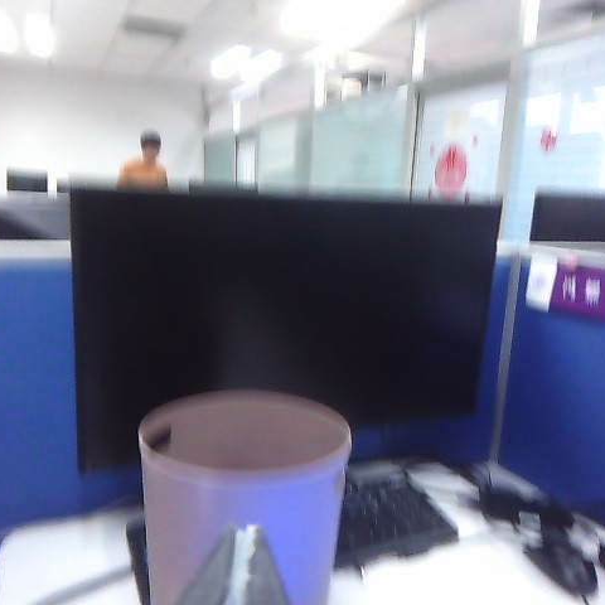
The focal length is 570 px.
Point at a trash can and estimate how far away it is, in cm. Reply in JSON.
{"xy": [246, 492], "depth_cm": 45.9}
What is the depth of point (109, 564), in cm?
76.0
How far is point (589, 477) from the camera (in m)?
1.01
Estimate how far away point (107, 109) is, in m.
6.28
